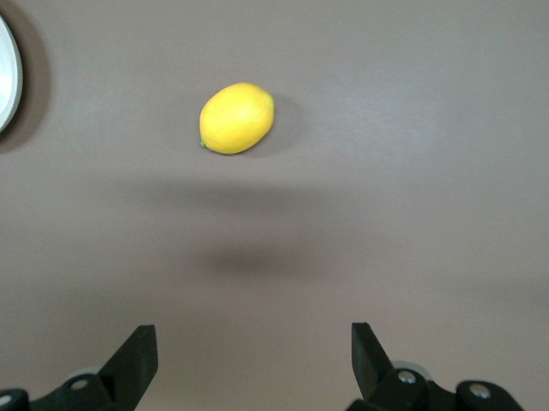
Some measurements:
Prompt: In order to align with the lemon, should the arm translate left or right? Answer in a sentence.
Response: From the hand's current position, the lemon is to the left.

Prompt: you need to point at the lemon - up or down in your camera picture? Answer in a sentence.
Response: To line up on the lemon, the camera view shows the gripper should go up.

Prompt: The lemon: still ahead of the fingertips after they advance 0.3 metres in the direction they face? (Y/N)
Response: N

